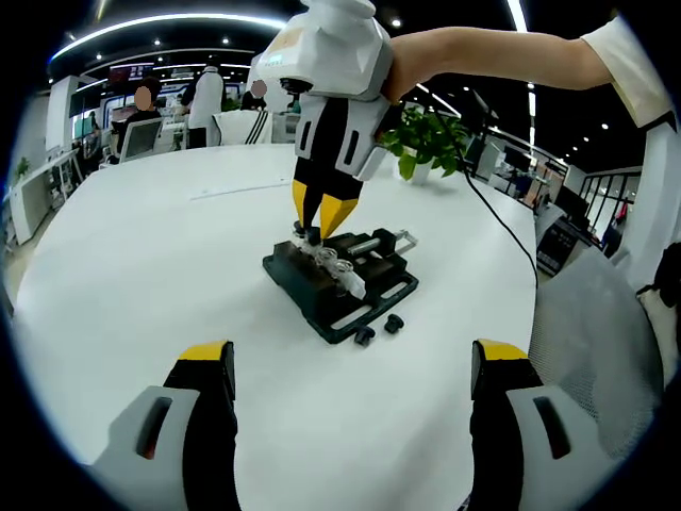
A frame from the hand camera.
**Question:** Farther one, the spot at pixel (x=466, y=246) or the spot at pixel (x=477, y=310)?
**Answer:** It would be the spot at pixel (x=466, y=246).

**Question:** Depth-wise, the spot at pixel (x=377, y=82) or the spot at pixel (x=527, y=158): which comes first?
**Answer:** The spot at pixel (x=377, y=82) is closer to the camera.

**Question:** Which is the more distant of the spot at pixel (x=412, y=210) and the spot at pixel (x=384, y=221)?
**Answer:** The farther one is the spot at pixel (x=412, y=210).

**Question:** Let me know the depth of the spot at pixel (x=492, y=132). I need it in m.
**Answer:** Estimated at 4.633 m.

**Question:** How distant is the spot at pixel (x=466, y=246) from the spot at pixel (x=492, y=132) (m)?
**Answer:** ~6.406 m

